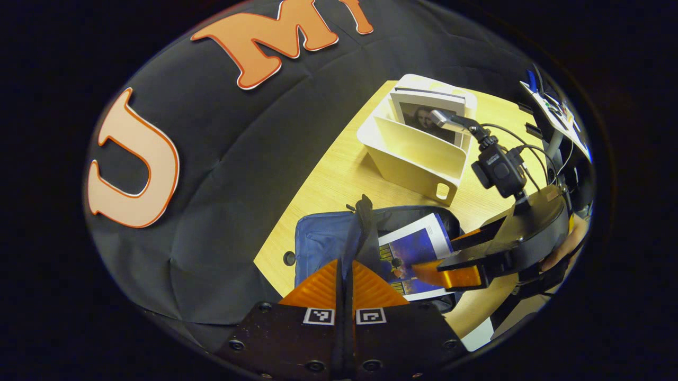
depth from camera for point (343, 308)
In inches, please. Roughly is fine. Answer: It's about 3 in away.
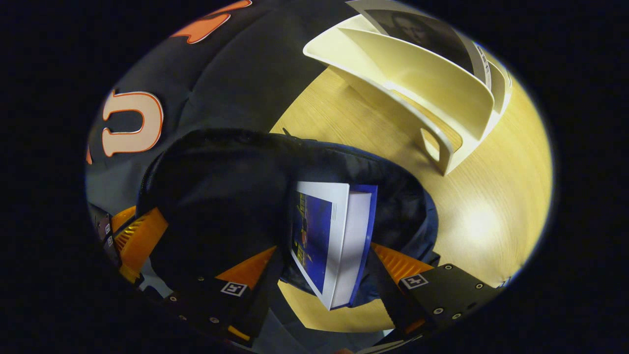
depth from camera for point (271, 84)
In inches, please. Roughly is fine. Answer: It's about 14 in away.
